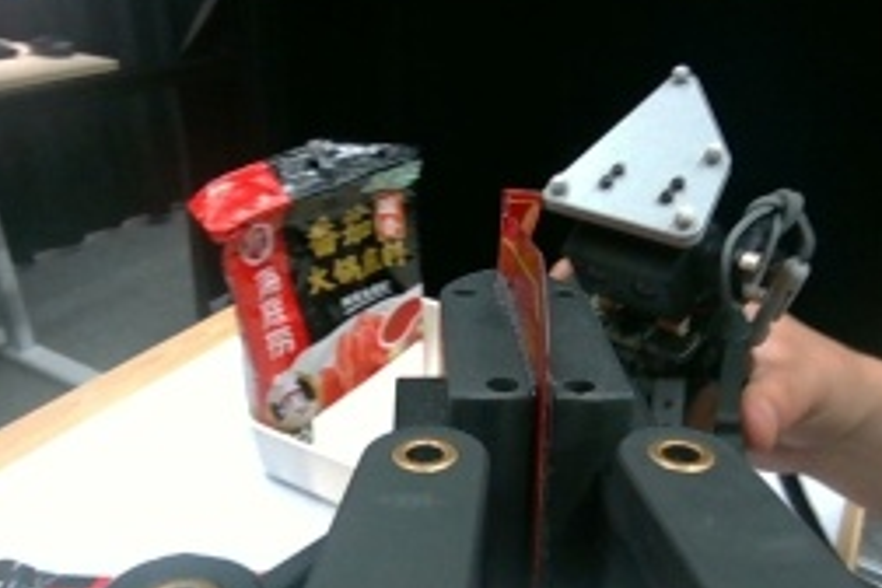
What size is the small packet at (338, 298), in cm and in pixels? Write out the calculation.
Real size ≈ 15.4 cm
Edges: (294, 151), (363, 378)
Apparent size = √((363 − 294)² + (378 − 151)²) = 237 px
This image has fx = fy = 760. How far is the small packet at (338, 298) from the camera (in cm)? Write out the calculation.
Depth = focal length × real size ÷ apparent size = 760 × 15.4 ÷ 237 = 49.4 cm
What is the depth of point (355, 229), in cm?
49.3
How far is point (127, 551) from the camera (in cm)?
46.0
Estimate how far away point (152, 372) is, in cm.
64.9
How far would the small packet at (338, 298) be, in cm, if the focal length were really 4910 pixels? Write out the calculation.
Depth = focal length × real size ÷ apparent size = 4910 × 15.4 ÷ 237 = 319.0 cm
